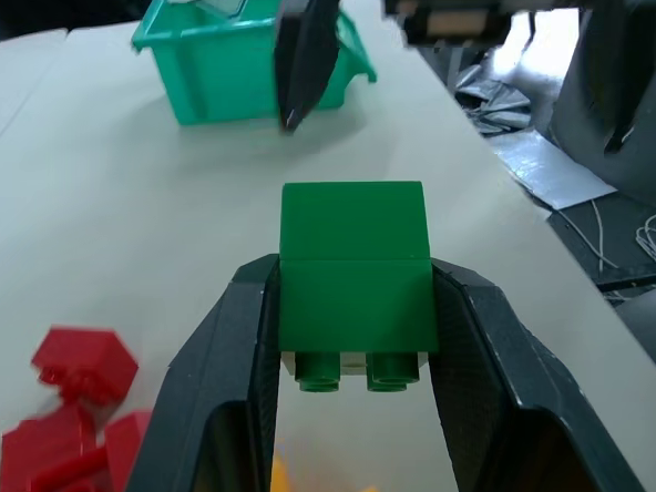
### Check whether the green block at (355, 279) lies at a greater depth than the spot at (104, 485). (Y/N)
N

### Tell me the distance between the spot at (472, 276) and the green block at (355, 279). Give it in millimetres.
Straight line: 23 mm.

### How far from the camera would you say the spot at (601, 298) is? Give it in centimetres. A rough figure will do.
I'd estimate 21 cm.

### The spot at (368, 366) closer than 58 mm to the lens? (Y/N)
N

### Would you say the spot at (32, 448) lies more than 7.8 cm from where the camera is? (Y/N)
Y

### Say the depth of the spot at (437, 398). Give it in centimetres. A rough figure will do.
8 cm from the camera.

